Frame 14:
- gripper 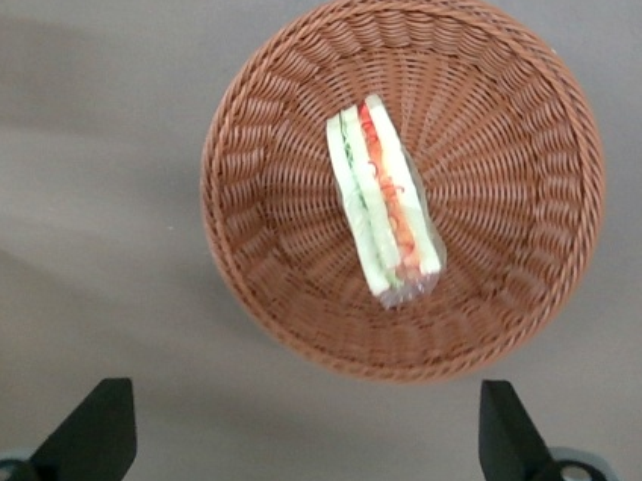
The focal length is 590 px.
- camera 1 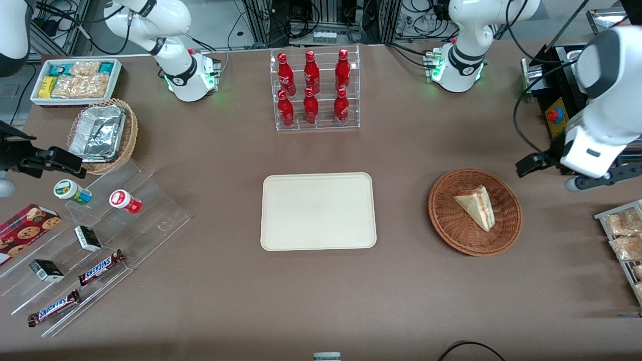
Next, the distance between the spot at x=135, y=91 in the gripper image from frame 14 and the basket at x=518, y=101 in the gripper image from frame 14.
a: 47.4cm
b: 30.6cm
b
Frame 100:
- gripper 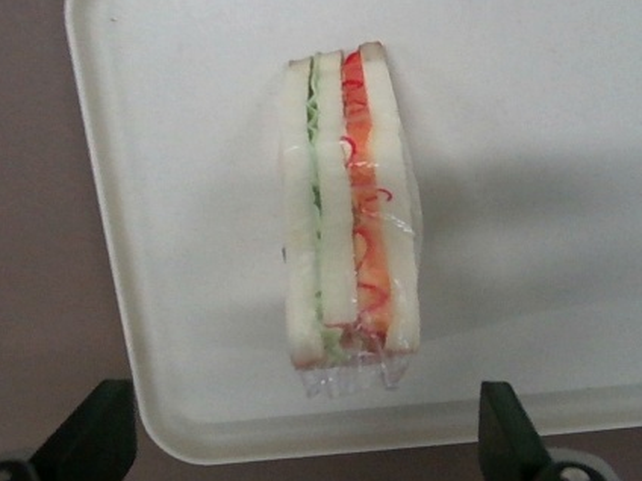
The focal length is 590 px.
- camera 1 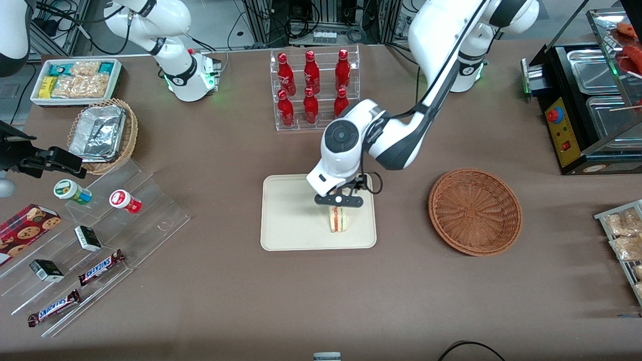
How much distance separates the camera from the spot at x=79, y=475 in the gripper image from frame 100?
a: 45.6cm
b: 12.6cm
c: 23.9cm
b
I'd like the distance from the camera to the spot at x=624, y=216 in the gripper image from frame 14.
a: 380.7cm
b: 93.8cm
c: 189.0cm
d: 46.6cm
d
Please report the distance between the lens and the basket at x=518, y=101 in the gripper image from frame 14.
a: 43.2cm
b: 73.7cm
a
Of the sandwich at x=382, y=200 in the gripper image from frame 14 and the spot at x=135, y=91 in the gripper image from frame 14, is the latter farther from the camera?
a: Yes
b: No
a
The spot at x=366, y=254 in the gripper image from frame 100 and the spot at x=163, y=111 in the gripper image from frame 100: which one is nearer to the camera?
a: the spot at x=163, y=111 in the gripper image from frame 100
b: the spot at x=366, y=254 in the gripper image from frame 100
b
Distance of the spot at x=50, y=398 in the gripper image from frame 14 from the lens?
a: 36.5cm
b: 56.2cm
b
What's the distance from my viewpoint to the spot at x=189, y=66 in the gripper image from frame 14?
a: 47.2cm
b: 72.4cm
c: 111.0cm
a
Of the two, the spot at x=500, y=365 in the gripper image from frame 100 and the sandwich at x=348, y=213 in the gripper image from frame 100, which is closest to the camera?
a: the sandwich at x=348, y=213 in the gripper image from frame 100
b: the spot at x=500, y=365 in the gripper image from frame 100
a
